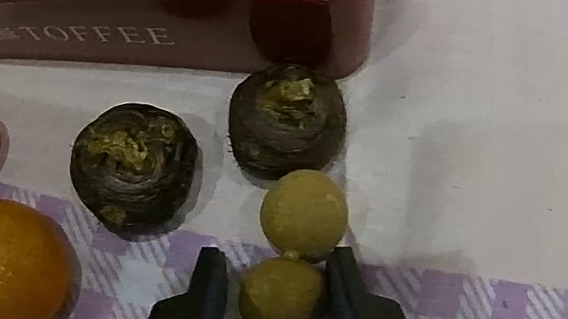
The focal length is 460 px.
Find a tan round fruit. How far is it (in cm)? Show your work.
Location: (303, 210)
Edges: (276, 249), (332, 180)
Size in pixels = √((332 − 276)² + (249 − 180)²) = 89 px
Actual size ≈ 2.3 cm
Distance = focal length × actual size / size in pixels = 460 × 2.3 / 89 = 11.9 cm
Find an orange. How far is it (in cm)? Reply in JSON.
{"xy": [7, 263], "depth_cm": 10.9}
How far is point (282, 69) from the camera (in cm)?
13.1
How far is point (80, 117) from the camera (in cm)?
15.4
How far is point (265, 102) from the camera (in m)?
0.13
